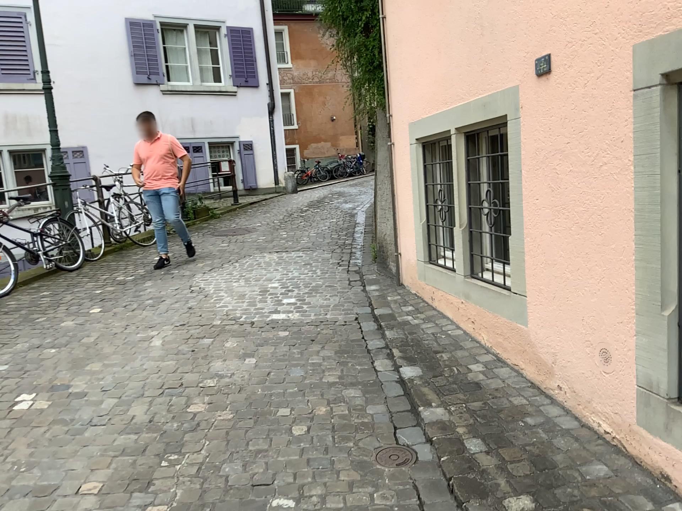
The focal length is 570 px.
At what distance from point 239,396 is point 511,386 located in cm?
143

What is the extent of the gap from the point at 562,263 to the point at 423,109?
176cm

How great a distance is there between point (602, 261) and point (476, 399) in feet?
3.12

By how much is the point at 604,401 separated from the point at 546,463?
36 cm

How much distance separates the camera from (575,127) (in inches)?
90.4

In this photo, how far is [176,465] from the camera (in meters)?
2.44

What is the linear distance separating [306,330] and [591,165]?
2.30m

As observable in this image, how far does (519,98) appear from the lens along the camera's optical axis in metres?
2.67

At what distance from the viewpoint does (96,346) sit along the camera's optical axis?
3.90 m

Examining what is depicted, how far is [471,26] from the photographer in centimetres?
306

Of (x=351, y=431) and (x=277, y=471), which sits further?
(x=351, y=431)

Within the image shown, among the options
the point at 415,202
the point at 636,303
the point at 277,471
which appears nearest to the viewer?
the point at 636,303

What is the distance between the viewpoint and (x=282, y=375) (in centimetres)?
329

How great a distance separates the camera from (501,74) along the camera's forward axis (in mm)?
2814

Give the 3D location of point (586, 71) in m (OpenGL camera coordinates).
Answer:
(0.98, 0.72, -2.20)

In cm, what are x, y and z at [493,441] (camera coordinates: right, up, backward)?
(67, -79, -241)

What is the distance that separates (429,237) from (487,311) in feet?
3.55

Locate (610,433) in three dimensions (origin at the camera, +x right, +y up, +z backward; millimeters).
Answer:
(1126, -730, -2316)

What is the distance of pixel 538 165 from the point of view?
2578mm

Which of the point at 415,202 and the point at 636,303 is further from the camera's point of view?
the point at 415,202

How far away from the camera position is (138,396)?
311cm

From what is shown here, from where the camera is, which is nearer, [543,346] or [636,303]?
[636,303]

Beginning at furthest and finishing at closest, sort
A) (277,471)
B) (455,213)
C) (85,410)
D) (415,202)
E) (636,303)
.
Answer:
(415,202)
(455,213)
(85,410)
(277,471)
(636,303)
